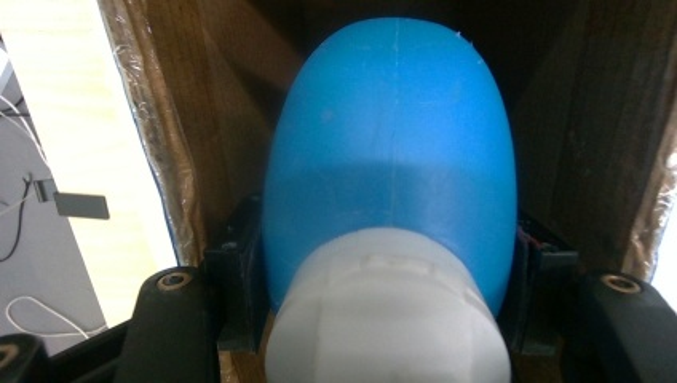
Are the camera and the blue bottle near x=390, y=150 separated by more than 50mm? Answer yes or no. Yes
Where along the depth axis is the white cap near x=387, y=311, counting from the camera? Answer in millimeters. About 54mm
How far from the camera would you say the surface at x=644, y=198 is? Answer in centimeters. About 9.4cm
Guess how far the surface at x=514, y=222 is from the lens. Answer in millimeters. About 81mm
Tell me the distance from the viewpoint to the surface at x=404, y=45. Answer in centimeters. About 7.7cm
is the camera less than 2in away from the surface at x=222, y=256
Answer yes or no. No
